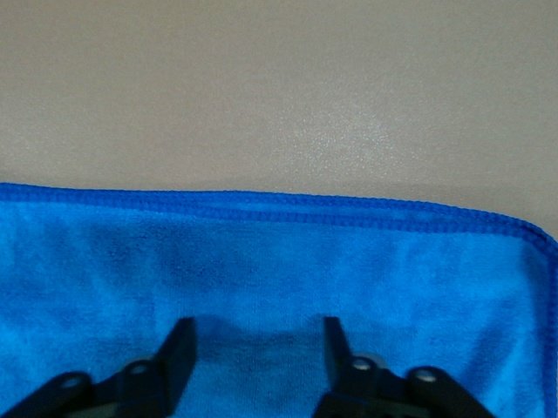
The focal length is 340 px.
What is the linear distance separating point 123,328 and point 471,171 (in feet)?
0.572

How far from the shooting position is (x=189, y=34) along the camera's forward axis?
15.0cm

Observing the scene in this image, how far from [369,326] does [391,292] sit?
18mm

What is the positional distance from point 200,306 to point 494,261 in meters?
0.133

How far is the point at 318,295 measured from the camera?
0.150 meters

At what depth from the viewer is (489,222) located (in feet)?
0.492

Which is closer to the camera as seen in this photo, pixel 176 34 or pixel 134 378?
pixel 134 378

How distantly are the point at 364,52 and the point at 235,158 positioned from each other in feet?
0.247

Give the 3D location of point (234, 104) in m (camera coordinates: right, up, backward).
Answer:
(-0.021, 0.047, -0.151)

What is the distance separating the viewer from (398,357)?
0.150m

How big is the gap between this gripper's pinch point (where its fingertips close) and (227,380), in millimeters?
25

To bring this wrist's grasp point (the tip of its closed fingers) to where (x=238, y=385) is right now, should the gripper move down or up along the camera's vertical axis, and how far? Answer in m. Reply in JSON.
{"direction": "down", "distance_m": 0.020}

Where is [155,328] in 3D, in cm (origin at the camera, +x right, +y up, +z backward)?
(-5.7, -5.4, -15.3)

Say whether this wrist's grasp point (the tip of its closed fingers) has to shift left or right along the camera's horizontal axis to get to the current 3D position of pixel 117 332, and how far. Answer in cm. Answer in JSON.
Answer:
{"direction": "left", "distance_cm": 6.4}

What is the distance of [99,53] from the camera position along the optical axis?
15.0 centimetres

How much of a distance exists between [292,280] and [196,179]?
2.47 inches

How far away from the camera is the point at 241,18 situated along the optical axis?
0.151m

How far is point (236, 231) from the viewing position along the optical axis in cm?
15.1

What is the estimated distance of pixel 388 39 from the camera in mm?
151

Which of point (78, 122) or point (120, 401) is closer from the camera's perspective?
point (120, 401)

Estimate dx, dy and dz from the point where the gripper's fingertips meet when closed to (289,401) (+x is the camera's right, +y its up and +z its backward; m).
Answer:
(0.015, -0.027, 0.011)

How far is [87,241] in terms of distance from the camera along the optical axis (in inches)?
5.97

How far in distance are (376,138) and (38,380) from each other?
0.190 meters

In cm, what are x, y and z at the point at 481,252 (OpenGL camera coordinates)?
(9.0, -1.9, -15.0)

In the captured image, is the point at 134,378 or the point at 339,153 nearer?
the point at 134,378
